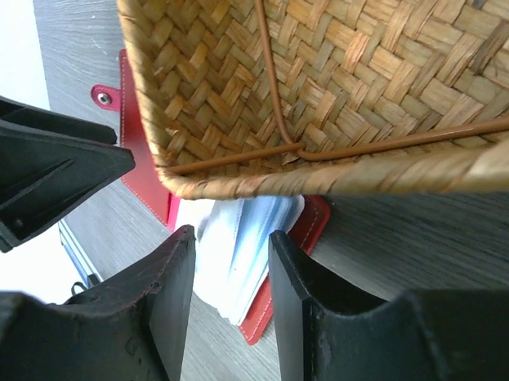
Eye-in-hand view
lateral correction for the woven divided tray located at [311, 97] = right
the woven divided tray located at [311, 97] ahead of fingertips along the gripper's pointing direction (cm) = 2.8
